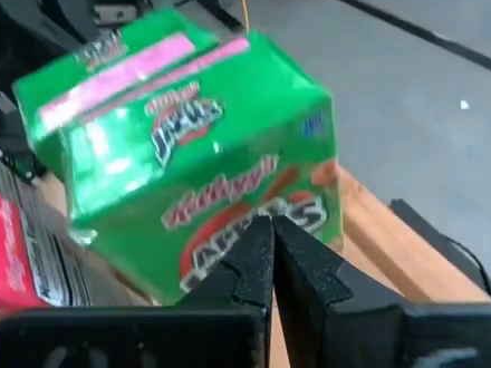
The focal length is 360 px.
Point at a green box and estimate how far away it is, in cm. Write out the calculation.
Location: (162, 40)
Opposite edges: (28, 139), (175, 11)
Size in pixels = √((175 - 28)² + (139 - 11)²) = 195 px
True size ≈ 6.7 cm
Distance from the camera = focal length × true size / size in pixels = 360 × 6.7 / 195 = 12.4 cm
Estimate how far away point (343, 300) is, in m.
0.059
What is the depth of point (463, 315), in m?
0.034
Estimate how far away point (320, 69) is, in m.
1.911
